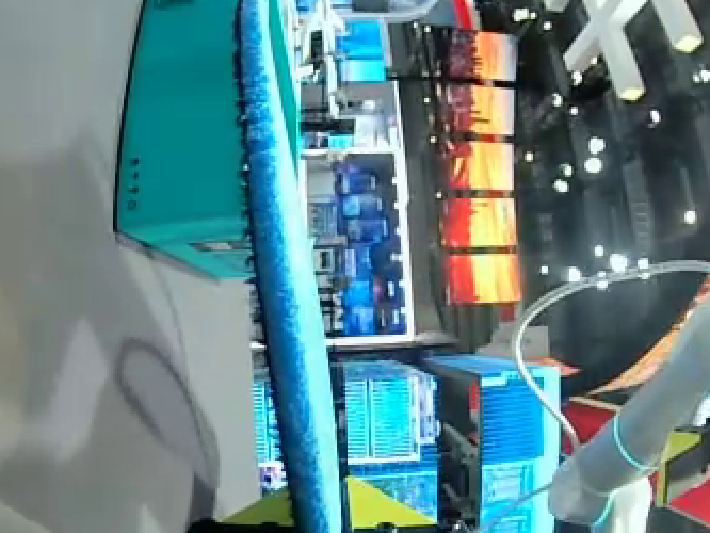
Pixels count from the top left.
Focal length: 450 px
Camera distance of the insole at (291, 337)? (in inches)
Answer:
Roughly 2.5 in
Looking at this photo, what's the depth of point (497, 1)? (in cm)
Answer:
Roughly 675.7 cm
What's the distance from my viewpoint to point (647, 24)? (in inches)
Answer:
Roughly 160.3 in
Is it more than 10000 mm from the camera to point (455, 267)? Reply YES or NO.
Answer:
NO
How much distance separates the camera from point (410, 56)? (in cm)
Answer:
Roughly 696.7 cm
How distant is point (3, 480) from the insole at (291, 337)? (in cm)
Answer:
Roughly 24.6 cm
